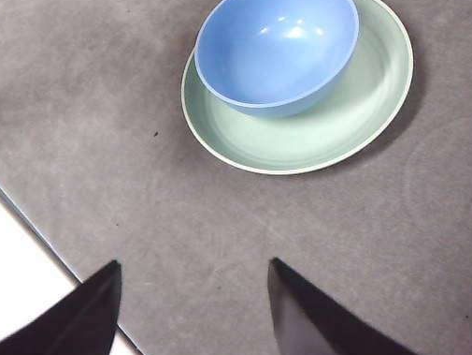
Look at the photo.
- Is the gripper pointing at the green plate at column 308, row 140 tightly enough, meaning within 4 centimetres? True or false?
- false
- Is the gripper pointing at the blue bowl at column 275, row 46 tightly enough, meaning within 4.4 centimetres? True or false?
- false
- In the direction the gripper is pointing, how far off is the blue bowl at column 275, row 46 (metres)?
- 0.317 metres
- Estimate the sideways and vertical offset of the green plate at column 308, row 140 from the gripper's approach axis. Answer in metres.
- right 0.100 metres / down 0.035 metres
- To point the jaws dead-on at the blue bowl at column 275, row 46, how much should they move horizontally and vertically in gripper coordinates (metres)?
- right 0.079 metres / up 0.038 metres
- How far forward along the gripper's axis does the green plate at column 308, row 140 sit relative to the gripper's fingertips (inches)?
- 9.7 inches
